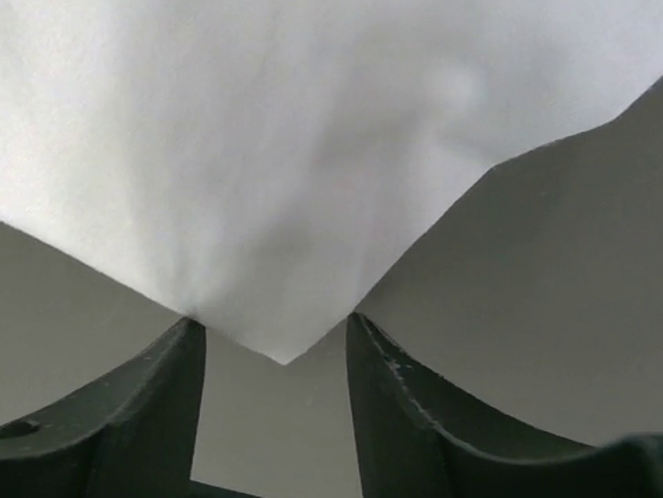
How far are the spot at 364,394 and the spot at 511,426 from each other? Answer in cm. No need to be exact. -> approx 4 cm
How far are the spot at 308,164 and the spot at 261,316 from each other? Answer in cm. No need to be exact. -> approx 4 cm
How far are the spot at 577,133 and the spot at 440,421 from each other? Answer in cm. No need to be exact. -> approx 9 cm
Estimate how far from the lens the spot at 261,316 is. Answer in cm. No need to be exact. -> Roughly 14 cm from the viewpoint.
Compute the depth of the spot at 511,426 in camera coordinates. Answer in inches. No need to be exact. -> That's 3 in.
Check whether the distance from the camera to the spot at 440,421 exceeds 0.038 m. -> yep
